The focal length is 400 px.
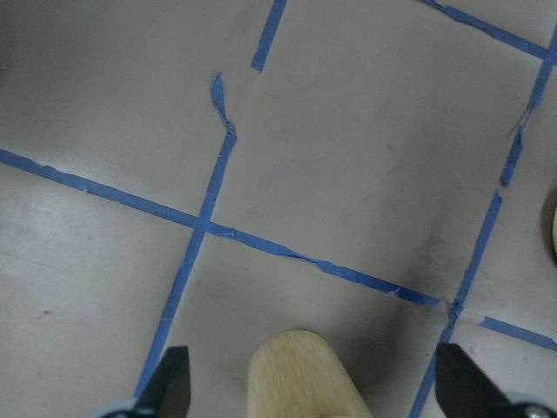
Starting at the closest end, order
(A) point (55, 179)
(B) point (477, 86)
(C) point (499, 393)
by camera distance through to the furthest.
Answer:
(C) point (499, 393)
(A) point (55, 179)
(B) point (477, 86)

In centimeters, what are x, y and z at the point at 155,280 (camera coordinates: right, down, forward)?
(-10.6, 6.2, 33.3)

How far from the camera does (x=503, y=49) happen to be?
1.131 ft

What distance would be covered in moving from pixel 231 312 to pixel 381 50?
0.833ft

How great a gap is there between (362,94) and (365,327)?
20.1 cm

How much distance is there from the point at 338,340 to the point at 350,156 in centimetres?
16.0

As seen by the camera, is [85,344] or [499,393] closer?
[499,393]

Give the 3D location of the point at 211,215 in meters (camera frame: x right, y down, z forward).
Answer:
(-0.059, 0.008, 0.333)

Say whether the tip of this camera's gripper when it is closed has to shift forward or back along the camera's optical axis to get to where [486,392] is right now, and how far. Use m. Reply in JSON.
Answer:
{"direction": "back", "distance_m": 0.048}

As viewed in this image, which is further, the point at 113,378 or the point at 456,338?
the point at 456,338

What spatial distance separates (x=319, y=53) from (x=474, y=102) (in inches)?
5.53

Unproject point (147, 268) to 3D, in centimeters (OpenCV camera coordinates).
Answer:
(-11.2, 5.1, 33.2)

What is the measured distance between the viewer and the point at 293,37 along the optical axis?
328 millimetres

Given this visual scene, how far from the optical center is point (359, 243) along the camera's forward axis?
34.6 centimetres

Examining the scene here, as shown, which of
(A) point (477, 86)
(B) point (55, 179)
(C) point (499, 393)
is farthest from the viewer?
(A) point (477, 86)

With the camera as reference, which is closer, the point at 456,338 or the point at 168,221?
the point at 168,221

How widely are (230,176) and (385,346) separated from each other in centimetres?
20.1

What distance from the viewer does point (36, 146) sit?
1.040ft

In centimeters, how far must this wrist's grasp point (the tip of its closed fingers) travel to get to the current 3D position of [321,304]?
19.1

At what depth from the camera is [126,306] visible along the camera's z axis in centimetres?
33.3

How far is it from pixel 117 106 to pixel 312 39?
0.548 ft

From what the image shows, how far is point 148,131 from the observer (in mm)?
324

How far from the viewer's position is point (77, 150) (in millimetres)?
320

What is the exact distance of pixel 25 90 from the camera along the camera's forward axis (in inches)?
12.33

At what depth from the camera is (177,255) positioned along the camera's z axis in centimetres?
33.3

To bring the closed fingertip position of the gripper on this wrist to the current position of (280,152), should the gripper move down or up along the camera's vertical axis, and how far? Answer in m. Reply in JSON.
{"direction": "up", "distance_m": 0.105}

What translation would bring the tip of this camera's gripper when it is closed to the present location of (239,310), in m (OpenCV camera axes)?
(-0.048, 0.028, 0.182)
